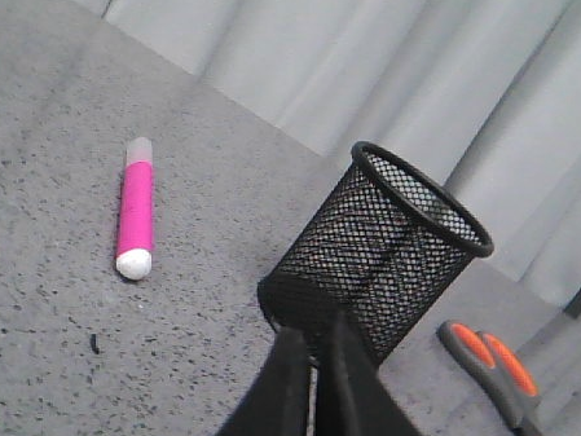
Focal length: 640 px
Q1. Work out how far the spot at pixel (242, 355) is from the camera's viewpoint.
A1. Approximately 29.3 centimetres.

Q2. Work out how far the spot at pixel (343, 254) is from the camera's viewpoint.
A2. Approximately 31.0 centimetres.

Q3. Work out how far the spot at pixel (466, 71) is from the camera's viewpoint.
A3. Approximately 64.0 centimetres.

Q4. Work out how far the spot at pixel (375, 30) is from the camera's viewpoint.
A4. Approximately 61.6 centimetres.

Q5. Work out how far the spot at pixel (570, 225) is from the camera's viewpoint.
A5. Approximately 78.0 centimetres.

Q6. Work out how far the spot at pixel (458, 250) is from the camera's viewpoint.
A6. Approximately 29.6 centimetres.

